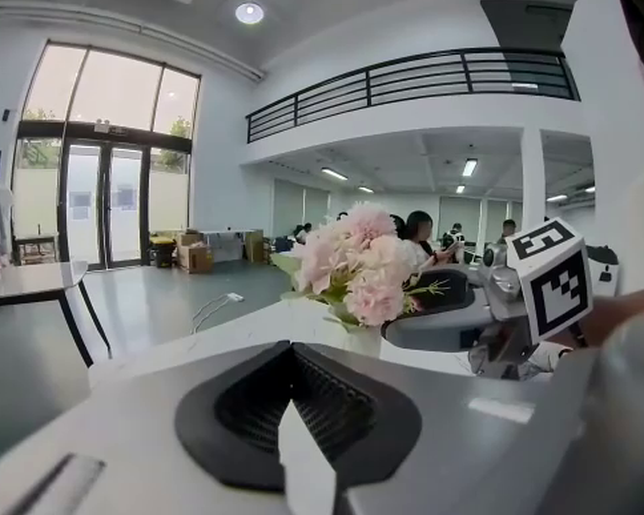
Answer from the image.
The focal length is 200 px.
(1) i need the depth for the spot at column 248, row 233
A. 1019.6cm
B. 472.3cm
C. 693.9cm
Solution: B. 472.3cm
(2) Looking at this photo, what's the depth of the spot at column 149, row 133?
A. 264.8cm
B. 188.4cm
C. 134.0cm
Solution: A. 264.8cm
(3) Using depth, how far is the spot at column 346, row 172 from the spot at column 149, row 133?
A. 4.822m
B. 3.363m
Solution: A. 4.822m
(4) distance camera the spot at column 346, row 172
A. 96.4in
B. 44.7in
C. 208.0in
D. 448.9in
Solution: C. 208.0in
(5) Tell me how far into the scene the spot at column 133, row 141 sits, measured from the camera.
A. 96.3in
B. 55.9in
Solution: A. 96.3in
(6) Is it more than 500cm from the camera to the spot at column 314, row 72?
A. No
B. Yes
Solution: A. No
